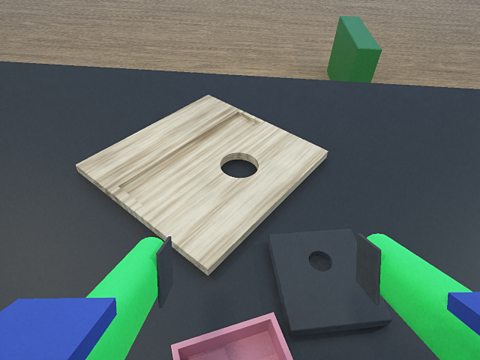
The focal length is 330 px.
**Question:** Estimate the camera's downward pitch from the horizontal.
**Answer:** 44°

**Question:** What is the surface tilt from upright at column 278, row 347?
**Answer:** 2°

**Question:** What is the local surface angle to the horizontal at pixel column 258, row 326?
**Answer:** 89°

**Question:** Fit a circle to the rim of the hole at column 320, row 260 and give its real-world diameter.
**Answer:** 18 millimeters

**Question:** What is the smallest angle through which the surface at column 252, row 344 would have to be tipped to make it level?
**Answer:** 0°

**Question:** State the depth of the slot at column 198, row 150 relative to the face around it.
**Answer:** 5 millimeters

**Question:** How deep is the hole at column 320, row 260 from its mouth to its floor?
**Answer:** 7 millimeters

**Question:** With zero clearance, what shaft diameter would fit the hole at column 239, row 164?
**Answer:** 39 millimeters

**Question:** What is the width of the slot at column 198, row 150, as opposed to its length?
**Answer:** 35 millimeters

